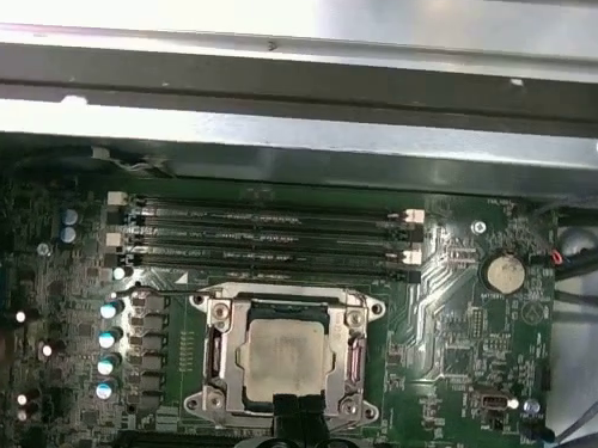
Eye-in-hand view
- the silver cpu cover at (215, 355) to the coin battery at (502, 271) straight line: 0.155 m
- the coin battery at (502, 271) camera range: 0.253 m
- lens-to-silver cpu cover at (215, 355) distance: 0.241 m
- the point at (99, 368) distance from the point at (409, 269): 0.164 m
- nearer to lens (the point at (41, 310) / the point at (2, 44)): The point at (2, 44)
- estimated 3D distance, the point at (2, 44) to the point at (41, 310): 0.181 m
